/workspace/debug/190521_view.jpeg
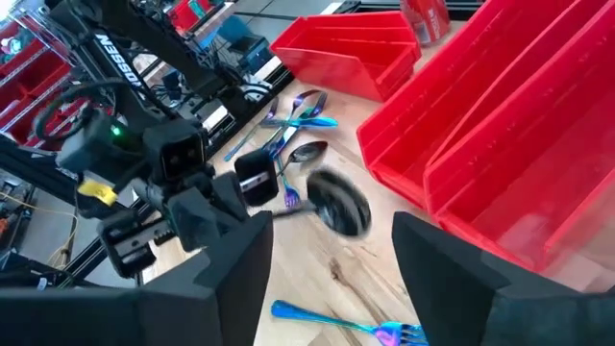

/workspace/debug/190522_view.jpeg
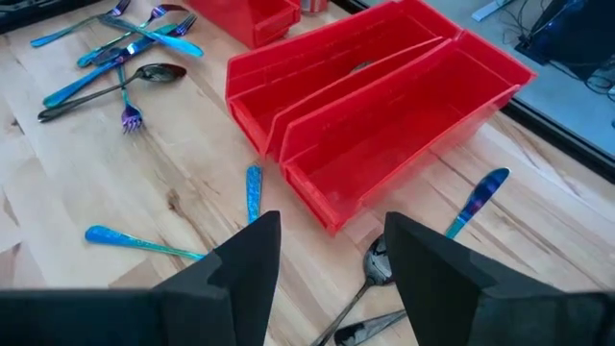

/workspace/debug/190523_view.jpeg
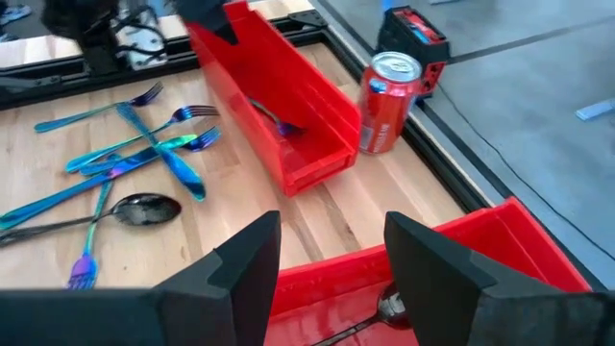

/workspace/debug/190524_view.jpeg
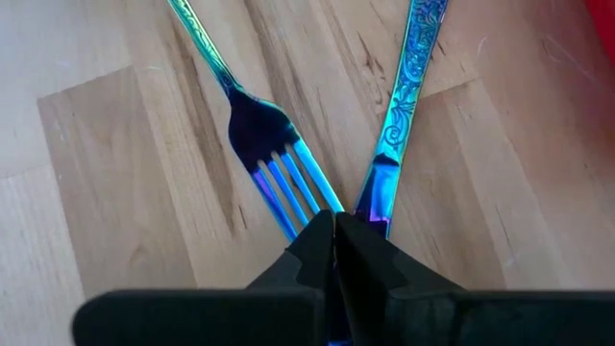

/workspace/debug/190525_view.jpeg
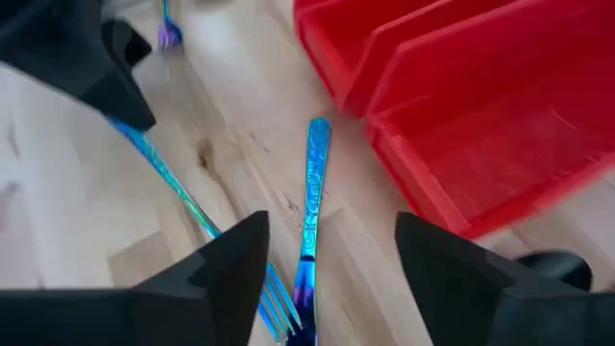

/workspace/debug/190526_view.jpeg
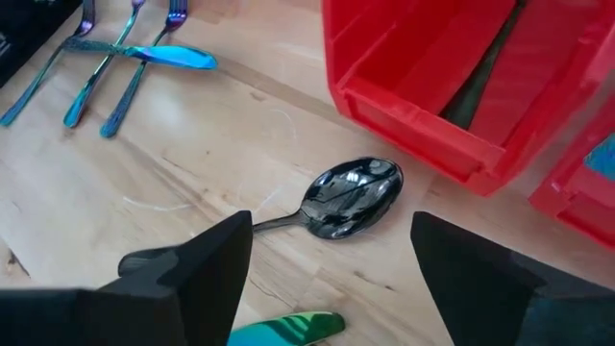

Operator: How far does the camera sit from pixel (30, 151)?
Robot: 0.30 m.
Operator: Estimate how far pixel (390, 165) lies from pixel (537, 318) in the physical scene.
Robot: 0.13 m.
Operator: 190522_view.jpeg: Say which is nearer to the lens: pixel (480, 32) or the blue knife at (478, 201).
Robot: The blue knife at (478, 201).
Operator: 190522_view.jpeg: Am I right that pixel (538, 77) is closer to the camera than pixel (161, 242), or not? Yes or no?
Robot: No.
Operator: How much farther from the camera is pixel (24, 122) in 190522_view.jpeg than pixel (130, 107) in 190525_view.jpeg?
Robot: 0.23 m.
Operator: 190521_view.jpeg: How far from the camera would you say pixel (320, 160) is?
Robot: 0.51 m.
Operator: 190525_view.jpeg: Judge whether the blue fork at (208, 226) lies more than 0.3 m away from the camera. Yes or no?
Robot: No.
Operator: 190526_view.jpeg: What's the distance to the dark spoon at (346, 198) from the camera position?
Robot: 0.18 m.
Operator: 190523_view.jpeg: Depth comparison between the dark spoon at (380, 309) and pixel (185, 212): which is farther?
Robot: Pixel (185, 212).
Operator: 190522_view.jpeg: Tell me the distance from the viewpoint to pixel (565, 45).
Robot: 2.03 m.
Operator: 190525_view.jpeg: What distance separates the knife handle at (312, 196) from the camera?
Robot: 0.24 m.
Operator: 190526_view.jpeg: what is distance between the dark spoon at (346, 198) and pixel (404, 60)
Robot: 0.10 m.
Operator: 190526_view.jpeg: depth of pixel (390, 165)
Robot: 0.18 m.
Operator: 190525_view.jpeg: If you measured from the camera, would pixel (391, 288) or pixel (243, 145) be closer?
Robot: Pixel (391, 288).
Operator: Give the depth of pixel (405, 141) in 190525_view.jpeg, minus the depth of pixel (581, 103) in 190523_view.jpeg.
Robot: -1.95 m.
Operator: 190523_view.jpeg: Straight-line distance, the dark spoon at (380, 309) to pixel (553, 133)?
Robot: 2.26 m.
